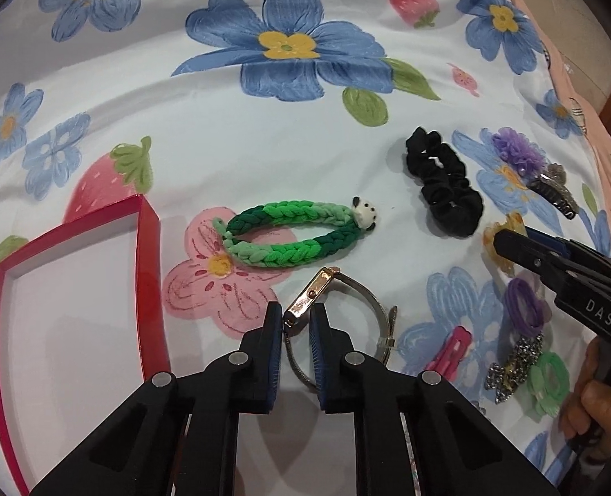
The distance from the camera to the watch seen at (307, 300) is 119 millimeters.
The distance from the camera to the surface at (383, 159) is 178 millimeters.
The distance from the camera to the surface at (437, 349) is 123 millimeters.
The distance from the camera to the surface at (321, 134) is 182 millimeters.
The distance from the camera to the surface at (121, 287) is 128 millimeters.
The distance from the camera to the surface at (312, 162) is 169 millimeters.
